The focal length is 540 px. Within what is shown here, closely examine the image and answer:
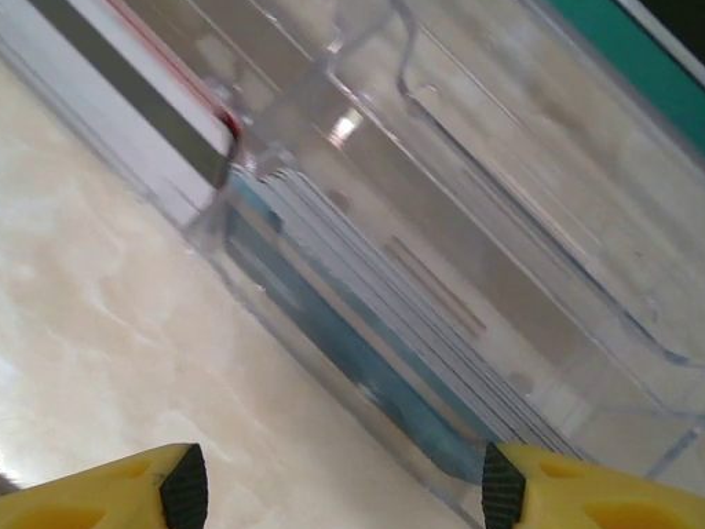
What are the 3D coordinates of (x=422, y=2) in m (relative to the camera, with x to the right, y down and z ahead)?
(0.021, -0.078, 0.161)

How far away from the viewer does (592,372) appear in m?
0.156

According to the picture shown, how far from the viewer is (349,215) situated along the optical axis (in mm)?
154

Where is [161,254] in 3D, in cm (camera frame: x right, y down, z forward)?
(-5.3, -0.3, 14.9)

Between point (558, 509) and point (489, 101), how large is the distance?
0.402ft

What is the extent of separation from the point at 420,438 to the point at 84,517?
98 mm

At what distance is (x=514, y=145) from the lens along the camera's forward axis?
160mm

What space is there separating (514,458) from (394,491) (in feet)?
0.247

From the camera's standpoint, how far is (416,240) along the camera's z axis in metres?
0.155

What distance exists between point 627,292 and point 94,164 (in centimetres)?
15.7

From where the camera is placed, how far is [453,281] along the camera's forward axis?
15.5 cm

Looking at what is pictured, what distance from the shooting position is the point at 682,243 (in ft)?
0.529

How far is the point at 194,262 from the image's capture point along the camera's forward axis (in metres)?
0.150

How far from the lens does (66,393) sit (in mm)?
144

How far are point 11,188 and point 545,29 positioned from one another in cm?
16.2

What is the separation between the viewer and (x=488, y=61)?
16.1cm

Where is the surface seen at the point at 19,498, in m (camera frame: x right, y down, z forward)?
(-0.044, 0.031, 0.069)
